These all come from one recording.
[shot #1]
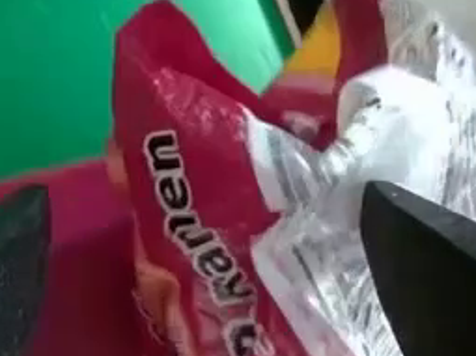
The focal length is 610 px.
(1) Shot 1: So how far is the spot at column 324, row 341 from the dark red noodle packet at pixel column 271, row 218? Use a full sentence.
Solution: The vector from the spot at column 324, row 341 to the dark red noodle packet at pixel column 271, row 218 has a length of 23 mm.
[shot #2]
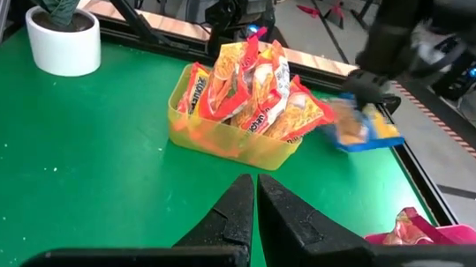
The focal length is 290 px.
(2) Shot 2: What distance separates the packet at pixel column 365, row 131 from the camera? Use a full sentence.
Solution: The image puts the packet at pixel column 365, row 131 at a depth of 463 mm.
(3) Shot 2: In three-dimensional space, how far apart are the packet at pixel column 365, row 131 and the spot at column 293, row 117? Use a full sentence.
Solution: The packet at pixel column 365, row 131 and the spot at column 293, row 117 sit about 152 mm from each other.
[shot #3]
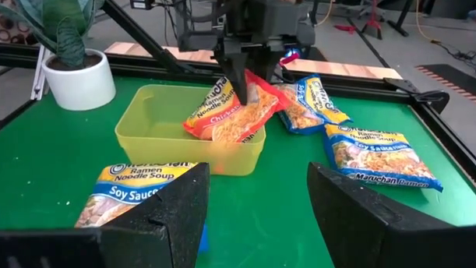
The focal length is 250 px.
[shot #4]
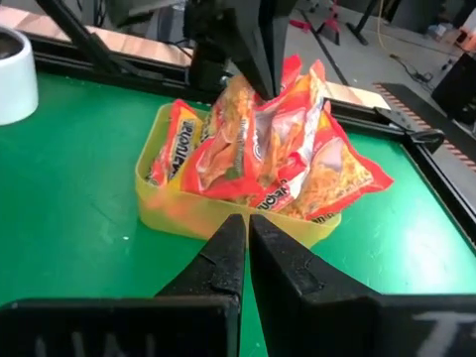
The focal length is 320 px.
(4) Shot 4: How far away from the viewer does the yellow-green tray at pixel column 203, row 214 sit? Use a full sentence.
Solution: The yellow-green tray at pixel column 203, row 214 has a depth from the camera of 278 mm.
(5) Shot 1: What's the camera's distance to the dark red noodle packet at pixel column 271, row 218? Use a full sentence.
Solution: The z-distance from the camera to the dark red noodle packet at pixel column 271, row 218 is 104 mm.
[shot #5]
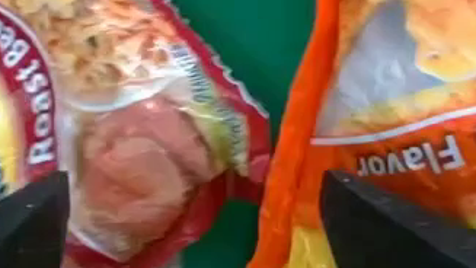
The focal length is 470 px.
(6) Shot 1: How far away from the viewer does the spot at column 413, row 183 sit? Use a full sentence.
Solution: The range from the camera to the spot at column 413, row 183 is 115 mm.
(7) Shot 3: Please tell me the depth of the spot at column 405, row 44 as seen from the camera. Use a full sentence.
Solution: From where the picture was taken, the spot at column 405, row 44 is about 3288 mm away.
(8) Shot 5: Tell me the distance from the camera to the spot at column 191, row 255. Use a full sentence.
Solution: The range from the camera to the spot at column 191, row 255 is 146 mm.
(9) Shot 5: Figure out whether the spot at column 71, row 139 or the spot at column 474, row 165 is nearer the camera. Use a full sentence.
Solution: Between the spot at column 474, row 165 and the spot at column 71, row 139, the one more in the foreground is the spot at column 474, row 165.
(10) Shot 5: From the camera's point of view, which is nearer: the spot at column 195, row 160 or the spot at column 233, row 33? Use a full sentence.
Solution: From the camera's viewpoint, the closer of the spot at column 195, row 160 and the spot at column 233, row 33 is the spot at column 195, row 160.
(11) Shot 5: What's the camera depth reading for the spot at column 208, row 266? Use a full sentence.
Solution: The image puts the spot at column 208, row 266 at a depth of 144 mm.
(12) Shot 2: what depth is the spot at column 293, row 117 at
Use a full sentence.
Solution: The z-distance from the camera to the spot at column 293, row 117 is 386 mm.
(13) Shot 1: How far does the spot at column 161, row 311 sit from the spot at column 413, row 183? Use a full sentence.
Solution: The spot at column 413, row 183 and the spot at column 161, row 311 are 52 mm apart.
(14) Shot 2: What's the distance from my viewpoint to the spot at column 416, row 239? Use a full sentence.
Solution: The spot at column 416, row 239 sits 282 mm from the camera.
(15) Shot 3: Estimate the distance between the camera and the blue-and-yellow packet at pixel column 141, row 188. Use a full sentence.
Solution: From where the picture was taken, the blue-and-yellow packet at pixel column 141, row 188 is about 278 mm away.
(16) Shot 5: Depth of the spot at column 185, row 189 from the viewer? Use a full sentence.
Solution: The estimated depth of the spot at column 185, row 189 from the camera is 122 mm.
